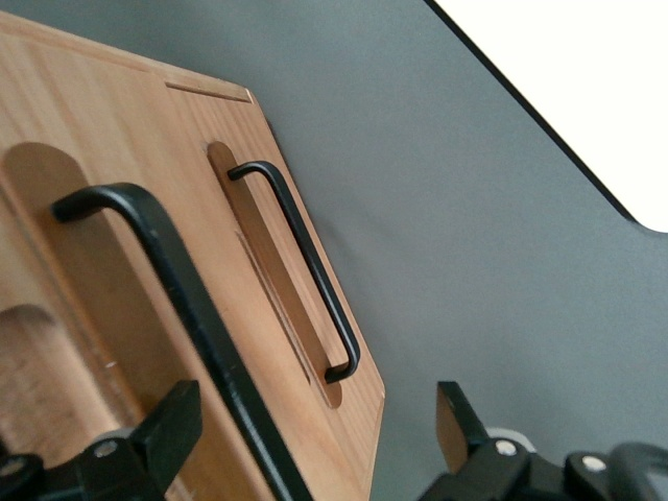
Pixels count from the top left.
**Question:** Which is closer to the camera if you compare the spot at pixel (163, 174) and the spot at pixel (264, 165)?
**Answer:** The spot at pixel (163, 174)

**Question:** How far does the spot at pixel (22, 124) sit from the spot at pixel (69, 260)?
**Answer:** ~2.0 in

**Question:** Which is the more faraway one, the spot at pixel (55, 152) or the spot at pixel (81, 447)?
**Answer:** The spot at pixel (55, 152)

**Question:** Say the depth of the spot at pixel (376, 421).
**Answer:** ~14.1 in

